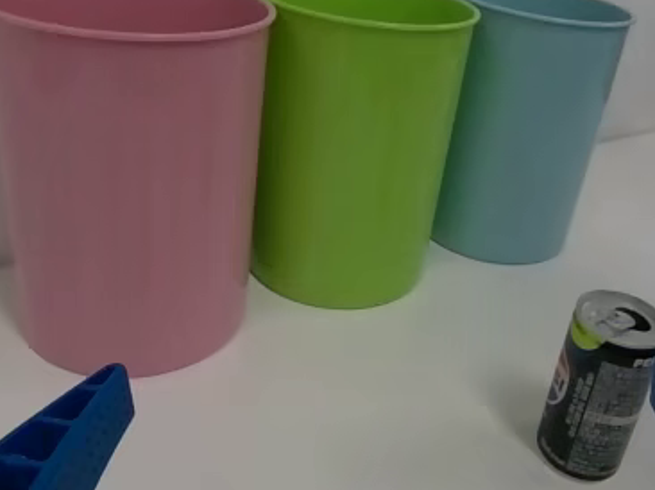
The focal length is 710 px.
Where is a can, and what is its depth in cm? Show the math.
Position in the image: (598, 388)
Endpoints: (570, 477), (630, 295)
Size in pixels = √((630 - 570)² + (477 - 295)²) = 192 px
True size ≈ 11.3 cm
Depth = focal length · true size / size in pixels = 710 · 11.3 / 192 = 41.8 cm
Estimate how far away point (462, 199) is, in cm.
60.8
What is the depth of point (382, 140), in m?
0.47
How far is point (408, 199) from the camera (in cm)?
50.9
